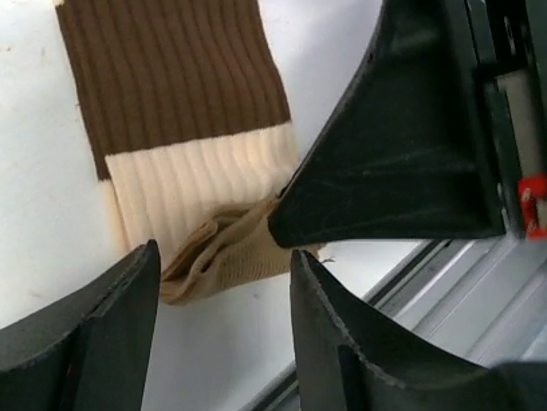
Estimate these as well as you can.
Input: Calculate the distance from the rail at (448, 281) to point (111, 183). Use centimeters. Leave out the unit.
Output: 16.6
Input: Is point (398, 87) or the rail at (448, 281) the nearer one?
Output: point (398, 87)
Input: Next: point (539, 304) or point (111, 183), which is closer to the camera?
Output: point (111, 183)
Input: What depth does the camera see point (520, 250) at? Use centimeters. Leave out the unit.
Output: 28.7
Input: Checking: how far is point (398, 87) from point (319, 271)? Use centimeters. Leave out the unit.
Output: 6.4
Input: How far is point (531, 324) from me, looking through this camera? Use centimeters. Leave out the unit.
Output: 28.1
